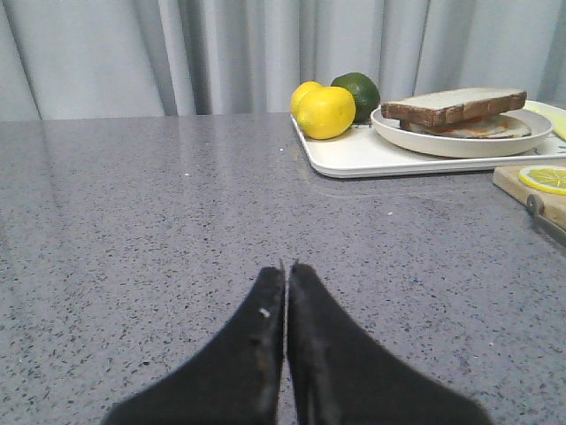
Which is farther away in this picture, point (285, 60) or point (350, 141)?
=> Point (285, 60).
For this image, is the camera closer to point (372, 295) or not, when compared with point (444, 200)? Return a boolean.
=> True
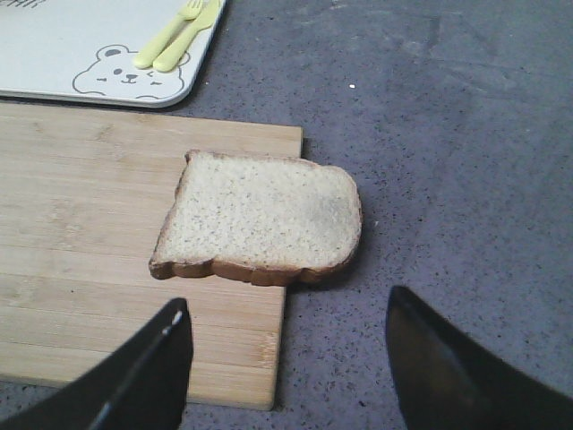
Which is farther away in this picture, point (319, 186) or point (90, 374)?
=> Point (319, 186).
